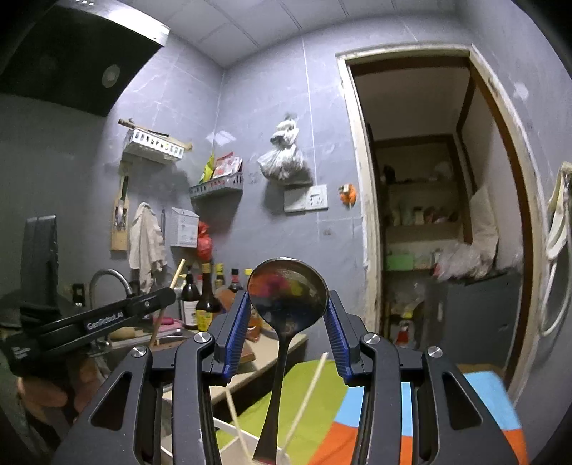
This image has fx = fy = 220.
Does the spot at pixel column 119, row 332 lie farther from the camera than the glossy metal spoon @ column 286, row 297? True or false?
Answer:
true
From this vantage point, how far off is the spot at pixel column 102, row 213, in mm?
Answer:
593 mm
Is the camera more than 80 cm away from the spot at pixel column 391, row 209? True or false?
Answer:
true
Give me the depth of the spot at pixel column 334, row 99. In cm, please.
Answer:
77.1 cm
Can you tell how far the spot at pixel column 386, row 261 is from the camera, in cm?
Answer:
166.6 cm
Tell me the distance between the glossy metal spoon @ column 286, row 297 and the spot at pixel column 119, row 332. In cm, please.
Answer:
76.4 cm
